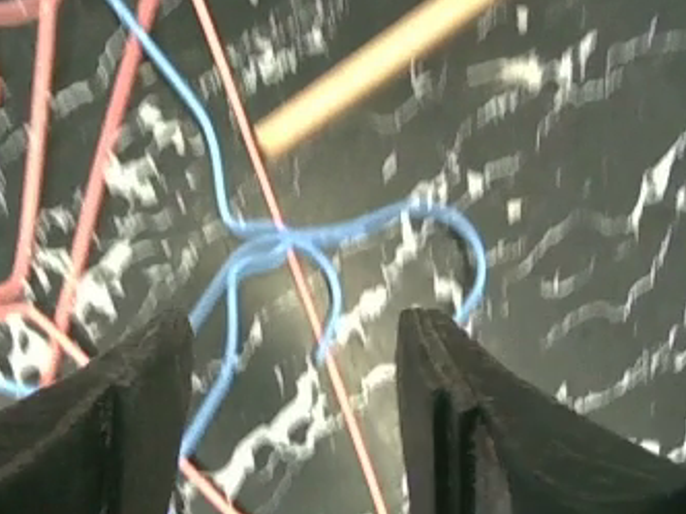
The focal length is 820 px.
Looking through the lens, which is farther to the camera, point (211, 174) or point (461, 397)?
point (211, 174)

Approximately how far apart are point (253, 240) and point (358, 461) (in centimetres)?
10.5

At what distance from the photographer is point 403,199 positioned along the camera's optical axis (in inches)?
14.29

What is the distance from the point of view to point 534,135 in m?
0.37

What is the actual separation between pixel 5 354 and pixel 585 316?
25.3cm

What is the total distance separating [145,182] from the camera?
1.163 ft

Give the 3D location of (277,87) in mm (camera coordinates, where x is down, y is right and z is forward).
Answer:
(-76, -29, 363)

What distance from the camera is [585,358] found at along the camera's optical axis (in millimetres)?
363

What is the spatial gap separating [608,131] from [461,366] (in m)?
0.29

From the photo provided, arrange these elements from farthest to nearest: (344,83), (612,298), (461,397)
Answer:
(612,298), (344,83), (461,397)

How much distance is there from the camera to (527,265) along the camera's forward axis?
0.36 metres

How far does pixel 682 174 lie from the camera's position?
1.228 ft

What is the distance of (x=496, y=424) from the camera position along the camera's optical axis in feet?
0.29

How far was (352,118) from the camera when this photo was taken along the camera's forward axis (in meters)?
0.36

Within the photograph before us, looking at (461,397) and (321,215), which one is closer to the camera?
(461,397)

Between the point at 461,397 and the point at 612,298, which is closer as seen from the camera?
the point at 461,397

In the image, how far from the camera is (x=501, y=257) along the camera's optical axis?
364 mm

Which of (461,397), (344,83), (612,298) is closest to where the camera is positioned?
(461,397)

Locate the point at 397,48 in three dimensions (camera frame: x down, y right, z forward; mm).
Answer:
(-89, 23, 344)

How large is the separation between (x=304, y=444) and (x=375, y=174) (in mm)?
122

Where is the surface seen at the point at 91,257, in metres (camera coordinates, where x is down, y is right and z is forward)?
(0.000, -0.108, 0.350)

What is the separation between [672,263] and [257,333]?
190mm

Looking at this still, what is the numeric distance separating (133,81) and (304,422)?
168 mm
